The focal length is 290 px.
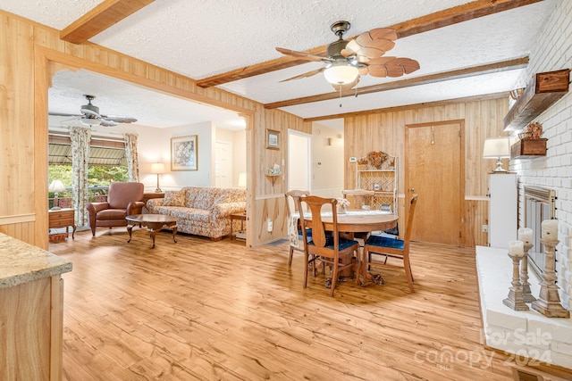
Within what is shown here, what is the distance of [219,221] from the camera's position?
5.43m

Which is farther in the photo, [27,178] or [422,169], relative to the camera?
[422,169]

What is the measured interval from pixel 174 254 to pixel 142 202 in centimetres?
269

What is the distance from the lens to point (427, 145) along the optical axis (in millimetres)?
5156

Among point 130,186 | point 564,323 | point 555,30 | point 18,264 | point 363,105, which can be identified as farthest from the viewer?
point 130,186

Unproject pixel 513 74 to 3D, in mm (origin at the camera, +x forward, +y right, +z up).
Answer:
(3594, 2802, 1431)

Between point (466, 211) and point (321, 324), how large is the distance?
12.4 ft

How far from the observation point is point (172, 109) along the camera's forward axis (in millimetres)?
5723

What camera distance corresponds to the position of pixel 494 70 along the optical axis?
3.34 m

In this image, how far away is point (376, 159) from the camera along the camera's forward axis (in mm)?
5562

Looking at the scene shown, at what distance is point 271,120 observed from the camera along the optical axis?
5.35 meters

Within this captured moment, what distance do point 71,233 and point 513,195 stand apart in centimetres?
768

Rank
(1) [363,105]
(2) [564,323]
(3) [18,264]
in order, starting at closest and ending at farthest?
1. (3) [18,264]
2. (2) [564,323]
3. (1) [363,105]

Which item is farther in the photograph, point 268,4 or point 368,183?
point 368,183

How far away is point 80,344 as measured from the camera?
80.4 inches

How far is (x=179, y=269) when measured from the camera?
12.2 ft

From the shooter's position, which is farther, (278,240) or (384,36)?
(278,240)

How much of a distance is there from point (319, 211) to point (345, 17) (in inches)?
66.7

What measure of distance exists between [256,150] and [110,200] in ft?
12.1

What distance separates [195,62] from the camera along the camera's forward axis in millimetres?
3223

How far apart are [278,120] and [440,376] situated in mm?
4661

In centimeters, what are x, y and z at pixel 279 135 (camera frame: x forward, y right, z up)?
(555, -13, 105)

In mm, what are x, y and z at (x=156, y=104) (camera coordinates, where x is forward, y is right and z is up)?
(5320, -2355, 1564)
